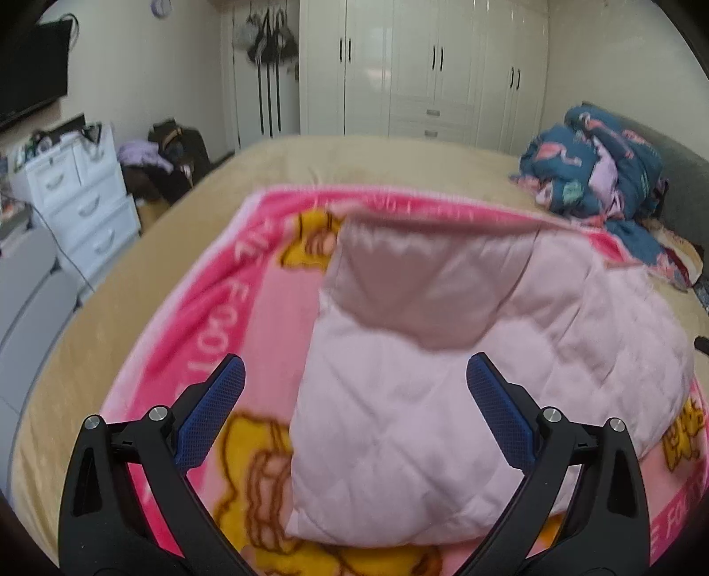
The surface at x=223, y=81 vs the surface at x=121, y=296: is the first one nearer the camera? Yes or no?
no

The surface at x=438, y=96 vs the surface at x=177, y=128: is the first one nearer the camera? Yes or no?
no

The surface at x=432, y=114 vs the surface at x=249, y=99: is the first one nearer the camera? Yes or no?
yes

